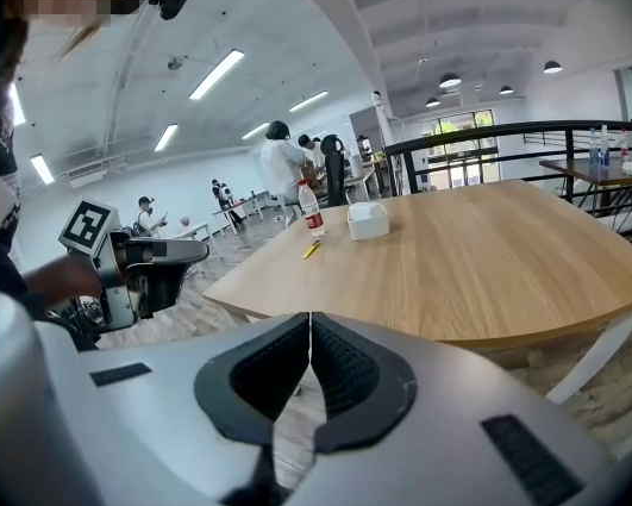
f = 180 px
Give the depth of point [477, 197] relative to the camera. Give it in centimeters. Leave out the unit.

55.9

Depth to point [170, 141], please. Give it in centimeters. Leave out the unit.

364.9

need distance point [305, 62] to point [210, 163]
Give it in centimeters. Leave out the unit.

406.0

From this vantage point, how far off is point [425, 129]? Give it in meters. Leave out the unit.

4.169

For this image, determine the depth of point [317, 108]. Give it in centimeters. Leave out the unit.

452.1

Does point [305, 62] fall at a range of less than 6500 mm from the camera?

yes

